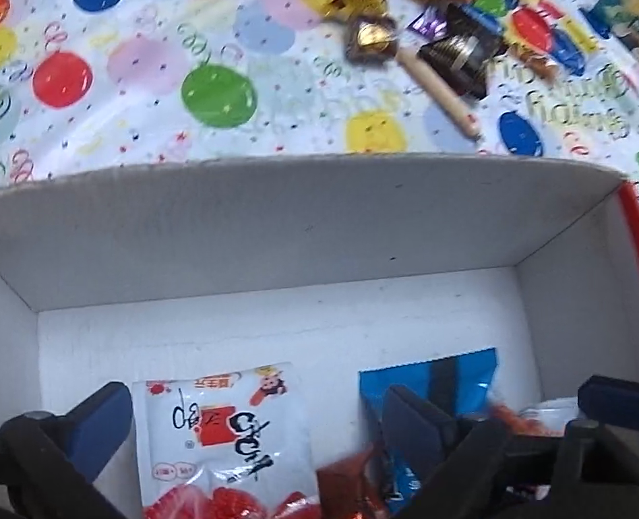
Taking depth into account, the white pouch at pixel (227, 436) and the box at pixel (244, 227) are 82 millimetres apart.
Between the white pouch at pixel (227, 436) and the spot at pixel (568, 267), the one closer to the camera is the white pouch at pixel (227, 436).
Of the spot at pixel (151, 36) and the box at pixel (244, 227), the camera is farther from the spot at pixel (151, 36).
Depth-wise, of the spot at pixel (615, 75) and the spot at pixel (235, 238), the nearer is the spot at pixel (235, 238).
